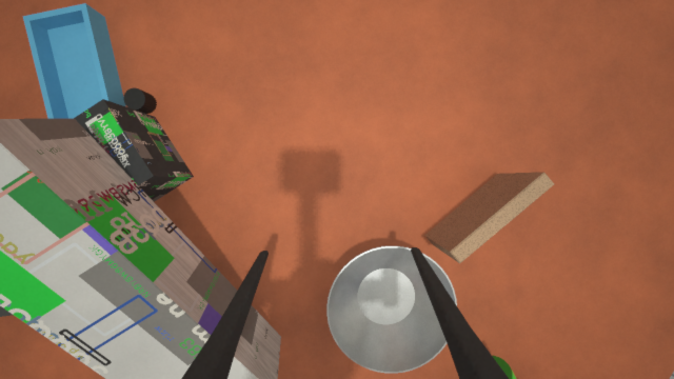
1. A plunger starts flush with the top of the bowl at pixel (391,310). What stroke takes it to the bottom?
0.8in.
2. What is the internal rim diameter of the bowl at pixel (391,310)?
3.7in.
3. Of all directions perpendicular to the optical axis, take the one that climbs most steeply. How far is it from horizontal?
3°.
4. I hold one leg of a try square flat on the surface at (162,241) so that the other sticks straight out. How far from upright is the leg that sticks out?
90°.
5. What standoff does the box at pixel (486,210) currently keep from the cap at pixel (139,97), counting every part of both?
9.5in.
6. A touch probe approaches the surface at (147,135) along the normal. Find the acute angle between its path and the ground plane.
0°.
